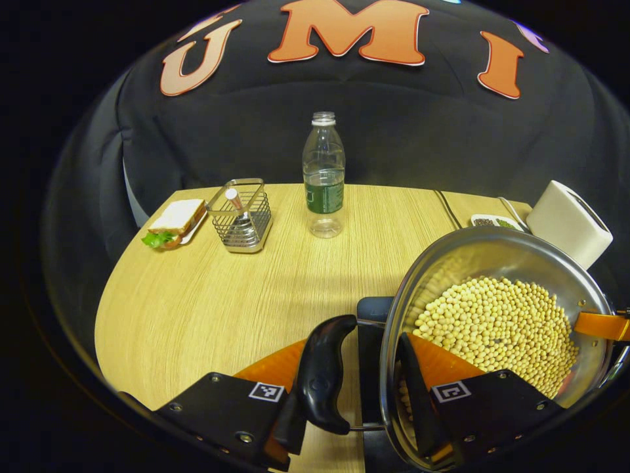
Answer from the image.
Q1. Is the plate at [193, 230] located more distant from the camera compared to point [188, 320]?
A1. Yep

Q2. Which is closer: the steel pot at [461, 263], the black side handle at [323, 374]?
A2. The black side handle

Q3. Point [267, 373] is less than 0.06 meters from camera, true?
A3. Nope

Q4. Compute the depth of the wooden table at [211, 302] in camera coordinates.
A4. Approx. 25.7 centimeters

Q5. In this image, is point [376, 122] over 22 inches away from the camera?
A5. Nope

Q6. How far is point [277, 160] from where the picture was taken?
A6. Approx. 50.5 centimeters

